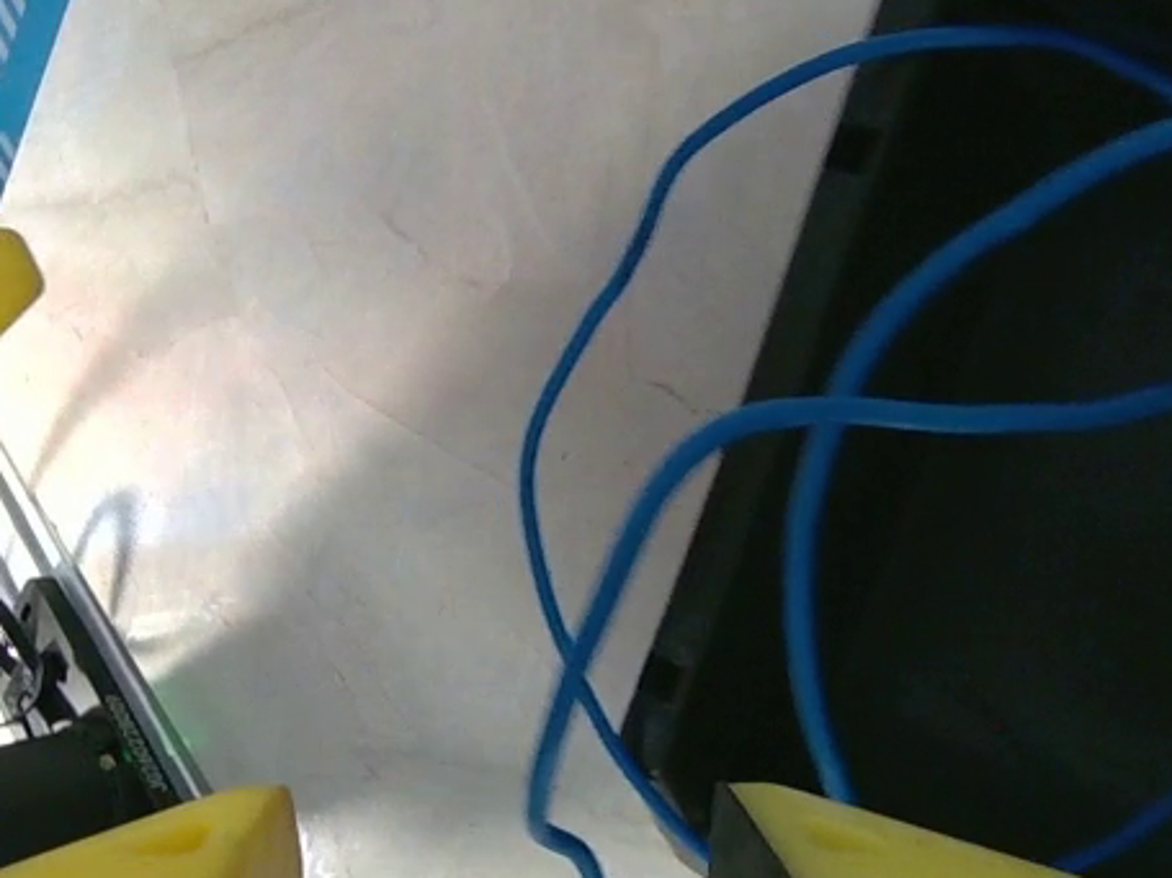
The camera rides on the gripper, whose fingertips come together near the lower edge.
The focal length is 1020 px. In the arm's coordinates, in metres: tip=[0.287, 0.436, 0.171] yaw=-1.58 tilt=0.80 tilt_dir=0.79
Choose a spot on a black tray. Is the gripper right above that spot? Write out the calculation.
Black tray: at (1062, 616)
Where the gripper would land: (932, 654)
Gap right in the picture ≈ 0.025 m
Gap up in the picture ≈ 0.009 m
Picture right, in the arm's axes = (cos(yaw), sin(yaw)) = (cos(-1.58), sin(-1.58)) = (-0.009, -1.000)
Picture up, in the arm's axes = (-sin(yaw), cos(yaw)) = (1.000, -0.009)
Move = gap right × picture right + gap up × picture up = 0.025 × (-0.009, -1.000) + 0.009 × (1.000, -0.009) = (0.009, -0.025) m
Target = tip + move = (0.287, 0.436) + (0.009, -0.025) = (0.296, 0.411) m
Length of the move = √(0.009² + (-0.025)²) = 0.027 m
Lined up (within 0.02 m)? 0.027 ≥ 0.02, so no
